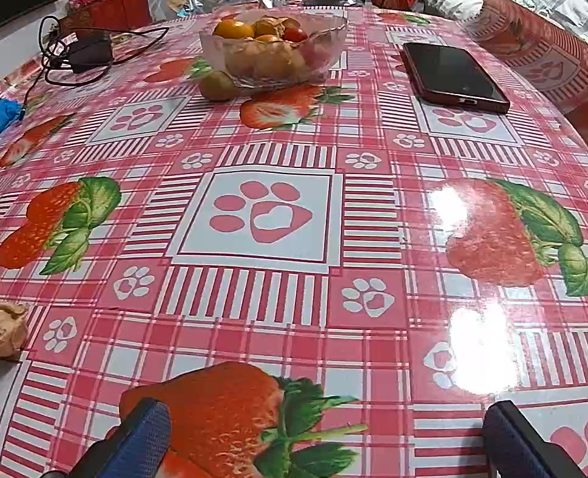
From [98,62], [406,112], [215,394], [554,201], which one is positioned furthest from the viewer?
[98,62]

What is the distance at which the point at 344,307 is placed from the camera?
136mm

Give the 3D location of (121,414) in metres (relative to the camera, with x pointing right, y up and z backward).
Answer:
(-0.061, -0.058, -0.109)

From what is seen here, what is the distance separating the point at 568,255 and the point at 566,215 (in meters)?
0.03

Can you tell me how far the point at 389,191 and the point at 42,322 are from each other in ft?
0.59

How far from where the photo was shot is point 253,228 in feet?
0.55

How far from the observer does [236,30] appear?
29.1 centimetres

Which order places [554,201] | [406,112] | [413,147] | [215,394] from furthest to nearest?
[406,112]
[413,147]
[554,201]
[215,394]

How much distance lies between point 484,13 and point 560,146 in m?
0.42

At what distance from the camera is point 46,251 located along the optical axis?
0.571 feet

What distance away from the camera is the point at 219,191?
191 millimetres

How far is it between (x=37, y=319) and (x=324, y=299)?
0.13 meters

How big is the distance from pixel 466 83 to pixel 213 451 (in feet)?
1.04

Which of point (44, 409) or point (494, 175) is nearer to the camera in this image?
point (44, 409)

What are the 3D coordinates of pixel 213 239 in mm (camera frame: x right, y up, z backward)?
(-36, 0, -165)

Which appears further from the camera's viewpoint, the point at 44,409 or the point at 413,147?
the point at 413,147

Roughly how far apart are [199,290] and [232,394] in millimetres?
47

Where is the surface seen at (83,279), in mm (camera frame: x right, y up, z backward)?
(-99, -15, -156)

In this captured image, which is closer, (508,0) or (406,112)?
(406,112)

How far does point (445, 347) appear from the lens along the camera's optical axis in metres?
0.12

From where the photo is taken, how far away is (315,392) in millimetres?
112

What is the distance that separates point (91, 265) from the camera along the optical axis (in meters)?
0.16

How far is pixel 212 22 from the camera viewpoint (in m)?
0.55
